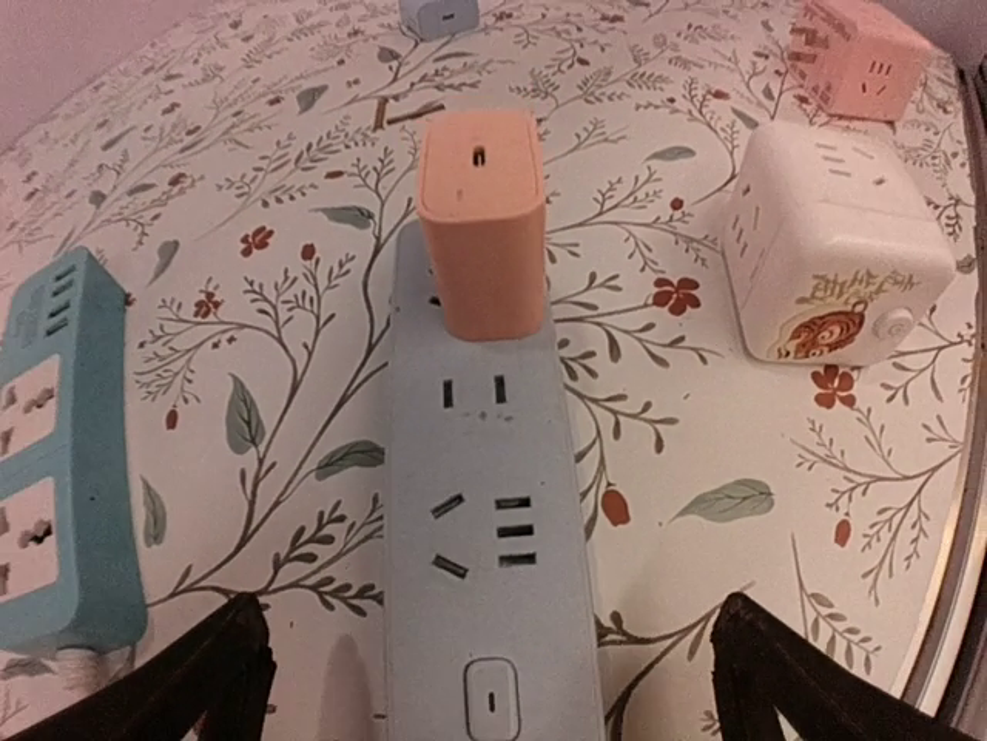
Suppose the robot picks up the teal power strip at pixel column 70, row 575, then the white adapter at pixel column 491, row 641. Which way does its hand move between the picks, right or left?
Right.
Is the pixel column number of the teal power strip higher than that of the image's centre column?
No.
